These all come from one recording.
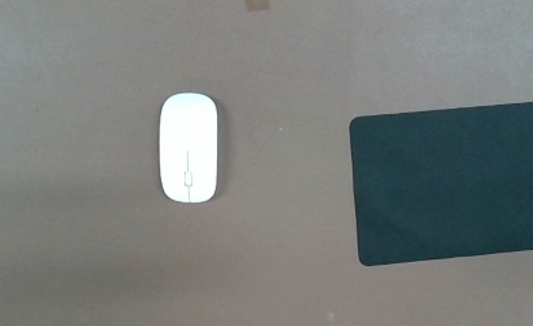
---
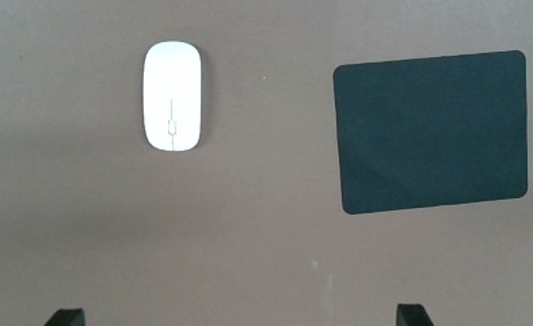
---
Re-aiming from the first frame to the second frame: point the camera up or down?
Down
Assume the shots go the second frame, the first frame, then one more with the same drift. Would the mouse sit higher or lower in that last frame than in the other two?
Lower
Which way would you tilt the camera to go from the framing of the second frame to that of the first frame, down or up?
Up
